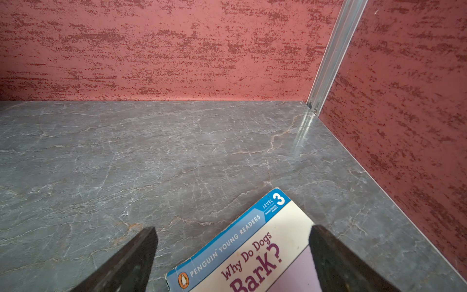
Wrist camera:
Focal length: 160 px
**Question:** What's the along-axis gap between the gripper tips and the book located at x=258, y=258 in millimeters?
**Answer:** 37mm more.

**Question:** Checking alignment with the book located at x=258, y=258: does the arm go left or right?
**Answer:** Right for the book located at x=258, y=258.

**Question:** In the wrist camera image, does the gripper need to move up or down to point straight at the book located at x=258, y=258?
**Answer:** In the picture, down.

